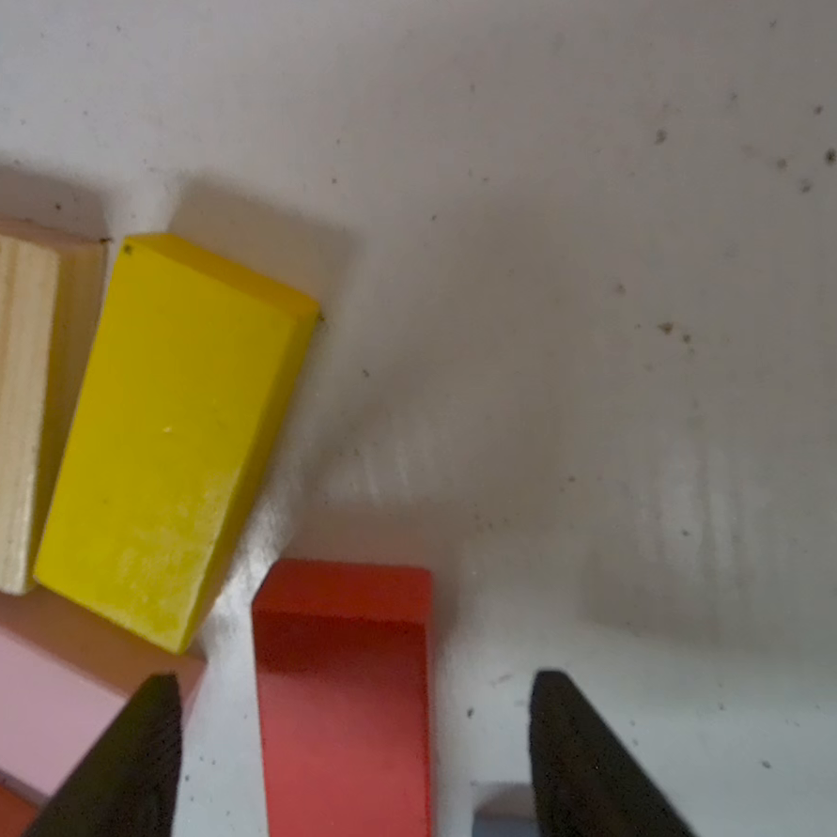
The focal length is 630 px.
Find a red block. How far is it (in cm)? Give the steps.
Pixel: (343, 738)
Endpoints: (261, 745), (432, 744)
Span in the image = sqrt((432 - 261)^2 + (745 - 744)^2) = 171 px
Physical span: about 3.1 cm
Distance = focal length * physical span / span in the image = 630 * 3.1 / 171 = 11.4 cm
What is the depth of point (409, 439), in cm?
11.2
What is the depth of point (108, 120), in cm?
10.8
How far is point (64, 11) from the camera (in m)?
0.105
